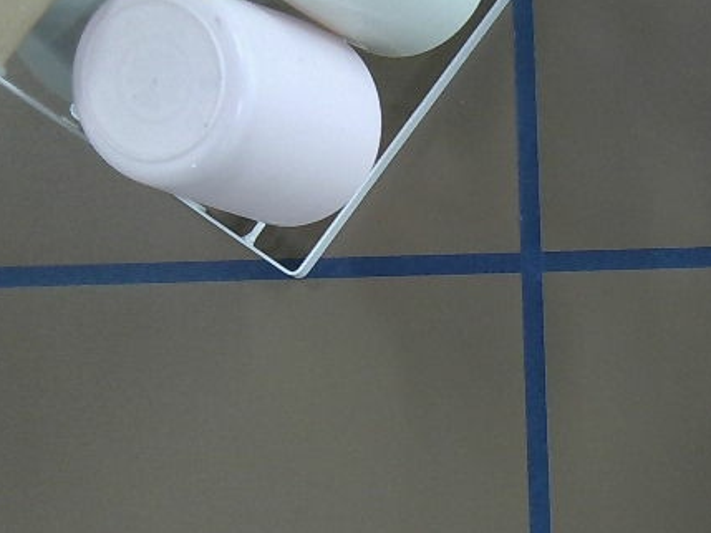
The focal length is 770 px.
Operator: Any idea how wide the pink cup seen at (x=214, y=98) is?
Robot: 5.9 cm.
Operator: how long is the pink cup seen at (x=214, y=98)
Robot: 9.8 cm.
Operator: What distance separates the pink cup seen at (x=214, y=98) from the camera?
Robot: 20.7 cm.
